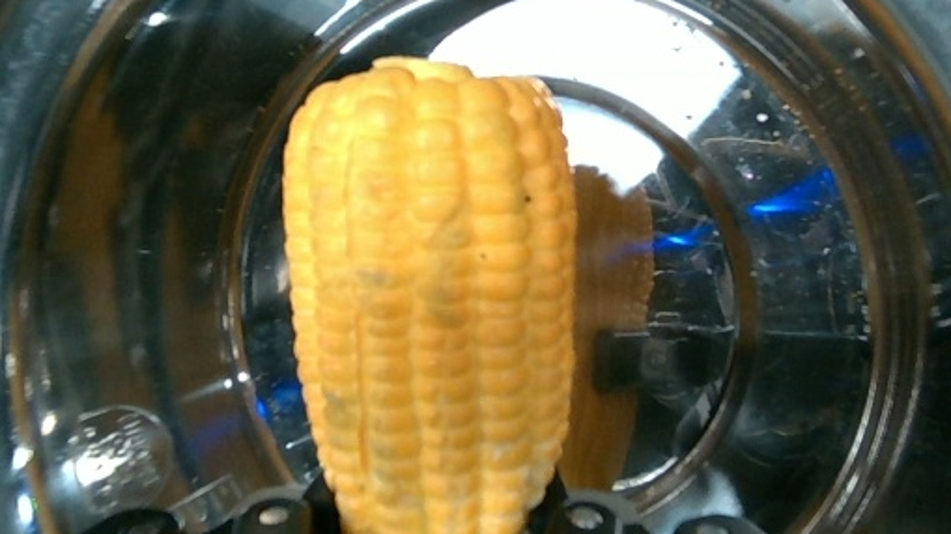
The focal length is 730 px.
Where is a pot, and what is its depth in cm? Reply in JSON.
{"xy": [791, 23], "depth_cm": 15.8}
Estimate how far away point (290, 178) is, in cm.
10.7
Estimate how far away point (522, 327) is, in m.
0.11
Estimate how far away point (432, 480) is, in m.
0.11
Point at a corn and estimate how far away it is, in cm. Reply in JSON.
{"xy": [430, 223], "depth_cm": 10.1}
